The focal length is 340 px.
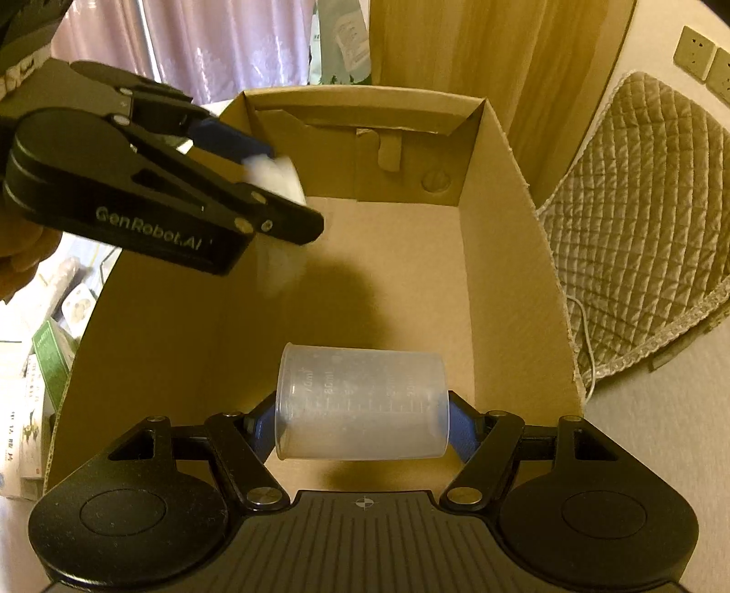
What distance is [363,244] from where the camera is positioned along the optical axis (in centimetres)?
31.0

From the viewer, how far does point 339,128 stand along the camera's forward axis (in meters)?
0.264

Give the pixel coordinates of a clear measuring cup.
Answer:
(361, 404)

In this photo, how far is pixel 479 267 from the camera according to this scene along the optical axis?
25.7 centimetres

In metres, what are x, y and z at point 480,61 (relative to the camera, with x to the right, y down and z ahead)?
(0.205, -0.451, 0.456)

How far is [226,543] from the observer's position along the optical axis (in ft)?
0.135

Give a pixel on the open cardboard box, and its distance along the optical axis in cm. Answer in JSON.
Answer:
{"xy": [511, 256], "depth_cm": 18.7}

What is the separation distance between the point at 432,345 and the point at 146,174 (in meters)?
0.227

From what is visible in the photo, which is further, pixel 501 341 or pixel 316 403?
pixel 501 341

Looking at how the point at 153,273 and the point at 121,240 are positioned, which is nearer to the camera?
the point at 121,240

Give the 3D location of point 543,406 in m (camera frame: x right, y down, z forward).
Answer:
(0.079, 0.040, 0.132)

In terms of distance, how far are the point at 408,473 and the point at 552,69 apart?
70.6cm

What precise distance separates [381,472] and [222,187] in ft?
0.631

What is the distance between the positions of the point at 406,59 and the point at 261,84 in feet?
3.358

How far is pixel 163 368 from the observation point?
18.0 centimetres

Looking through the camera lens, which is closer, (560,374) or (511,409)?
(560,374)

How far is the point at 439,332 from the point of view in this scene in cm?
26.7

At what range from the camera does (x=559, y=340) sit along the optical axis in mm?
125

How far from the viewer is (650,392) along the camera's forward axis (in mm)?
464
